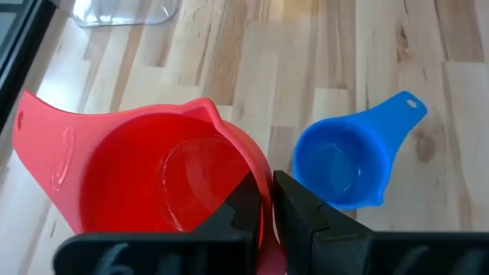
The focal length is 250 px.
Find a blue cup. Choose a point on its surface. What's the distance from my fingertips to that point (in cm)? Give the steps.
Where the fingertips would meet: at (269, 182), depth: about 11.0 cm
Blue cup: at (344, 160), depth: about 24.1 cm
Ahead = object depth - fingertip depth = 24.1 - 11.0 = 13.1 cm
Right of the fingertips: about 8.6 cm
Down from the fingertips: about 0.2 cm
Distance = sqrt(ahead^2 + right^2 + down^2) = sqrt(13.1^2 + 8.6^2 + 0.2^2) = 15.7 cm
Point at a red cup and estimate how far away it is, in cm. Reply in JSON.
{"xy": [153, 176], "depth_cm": 12.5}
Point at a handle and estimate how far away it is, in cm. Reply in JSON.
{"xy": [42, 141], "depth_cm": 11.0}
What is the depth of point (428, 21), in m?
0.285
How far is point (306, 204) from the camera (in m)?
0.073
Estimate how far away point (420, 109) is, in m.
0.220
